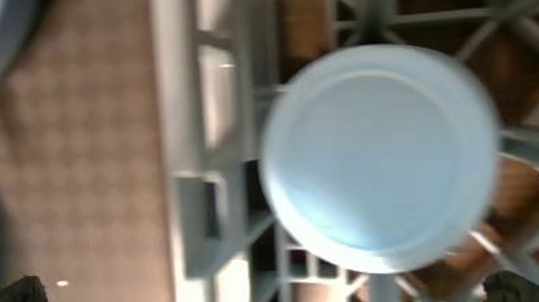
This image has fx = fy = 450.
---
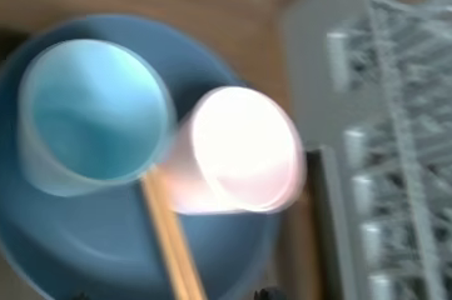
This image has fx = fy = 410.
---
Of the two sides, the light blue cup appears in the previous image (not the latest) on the right.
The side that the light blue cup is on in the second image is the left.
